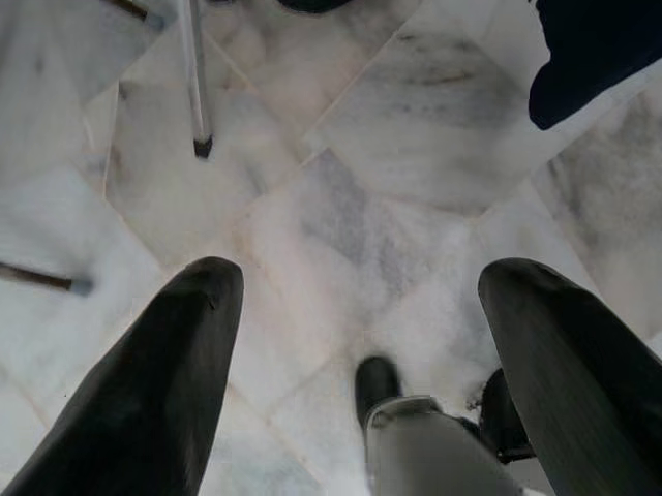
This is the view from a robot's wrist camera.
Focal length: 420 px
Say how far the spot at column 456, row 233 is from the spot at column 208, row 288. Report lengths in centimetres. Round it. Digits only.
62
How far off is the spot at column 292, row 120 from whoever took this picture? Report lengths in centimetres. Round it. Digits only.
69
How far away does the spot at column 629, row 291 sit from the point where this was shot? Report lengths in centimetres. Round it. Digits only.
66
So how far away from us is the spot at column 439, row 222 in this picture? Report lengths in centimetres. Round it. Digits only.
67
